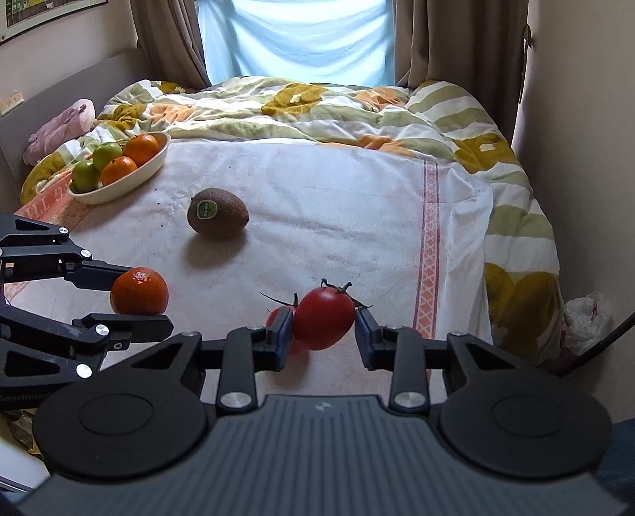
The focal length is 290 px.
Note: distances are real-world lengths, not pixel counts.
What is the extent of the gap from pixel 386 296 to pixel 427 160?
1.911ft

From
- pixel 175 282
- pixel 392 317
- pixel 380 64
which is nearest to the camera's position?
pixel 392 317

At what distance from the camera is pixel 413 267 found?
0.249 metres

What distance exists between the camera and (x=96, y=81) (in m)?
1.066

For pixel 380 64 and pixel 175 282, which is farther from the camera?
pixel 380 64

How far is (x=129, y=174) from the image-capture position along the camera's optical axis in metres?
0.339

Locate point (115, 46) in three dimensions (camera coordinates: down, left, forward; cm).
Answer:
(-121.5, 126.1, 117.0)

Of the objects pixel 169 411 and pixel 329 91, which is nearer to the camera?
pixel 169 411

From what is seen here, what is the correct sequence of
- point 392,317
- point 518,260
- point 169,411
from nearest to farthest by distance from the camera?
point 169,411, point 392,317, point 518,260

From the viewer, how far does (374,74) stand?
137.7 cm

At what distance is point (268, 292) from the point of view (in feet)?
0.784

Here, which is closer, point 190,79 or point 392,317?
point 392,317

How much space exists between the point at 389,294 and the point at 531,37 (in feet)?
4.555

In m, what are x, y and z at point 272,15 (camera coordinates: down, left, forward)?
(-1.270, 0.265, 1.266)

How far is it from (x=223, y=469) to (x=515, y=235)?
601mm

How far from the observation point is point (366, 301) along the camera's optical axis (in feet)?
0.749

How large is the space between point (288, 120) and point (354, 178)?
0.692 m

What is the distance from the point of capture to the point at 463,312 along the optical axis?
0.181 metres

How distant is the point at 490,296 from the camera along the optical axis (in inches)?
17.78

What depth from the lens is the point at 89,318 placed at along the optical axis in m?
0.109

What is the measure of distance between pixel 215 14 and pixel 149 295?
1.902 meters

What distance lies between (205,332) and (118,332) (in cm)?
9.5

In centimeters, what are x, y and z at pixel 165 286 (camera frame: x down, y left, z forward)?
(2.5, 9.3, 15.9)
